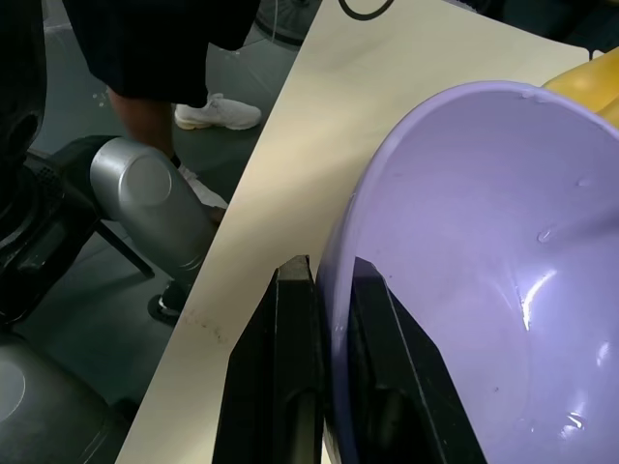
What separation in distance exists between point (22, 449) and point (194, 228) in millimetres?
255

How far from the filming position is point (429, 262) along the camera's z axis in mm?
136

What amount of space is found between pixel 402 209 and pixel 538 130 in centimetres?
4.8

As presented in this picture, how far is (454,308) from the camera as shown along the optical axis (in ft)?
0.452

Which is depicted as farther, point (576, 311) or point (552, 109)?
point (576, 311)

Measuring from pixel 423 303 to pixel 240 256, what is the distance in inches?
7.97

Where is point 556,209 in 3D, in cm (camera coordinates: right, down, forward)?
(9.6, -0.8, 14.3)

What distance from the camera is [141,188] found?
397 millimetres

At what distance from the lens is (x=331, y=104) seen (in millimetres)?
403

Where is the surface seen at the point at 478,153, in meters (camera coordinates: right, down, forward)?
(0.057, -0.026, 0.124)

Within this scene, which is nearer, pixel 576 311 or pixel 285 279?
pixel 285 279

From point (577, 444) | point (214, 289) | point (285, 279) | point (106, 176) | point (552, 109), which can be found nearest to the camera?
point (285, 279)

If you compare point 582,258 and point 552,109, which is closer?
point 552,109

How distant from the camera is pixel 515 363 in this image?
14.4cm

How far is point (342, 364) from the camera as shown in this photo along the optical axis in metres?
0.068

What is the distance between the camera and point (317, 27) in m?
0.457

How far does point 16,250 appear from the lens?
0.309 meters

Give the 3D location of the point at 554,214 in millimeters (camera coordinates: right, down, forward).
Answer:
(96, -7, 144)

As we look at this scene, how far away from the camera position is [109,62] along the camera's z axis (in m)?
0.631

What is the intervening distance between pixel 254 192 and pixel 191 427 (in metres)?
0.191

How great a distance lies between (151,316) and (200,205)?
60.1 cm

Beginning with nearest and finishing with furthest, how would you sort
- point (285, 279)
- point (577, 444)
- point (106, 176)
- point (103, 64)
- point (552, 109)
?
point (285, 279)
point (552, 109)
point (577, 444)
point (106, 176)
point (103, 64)
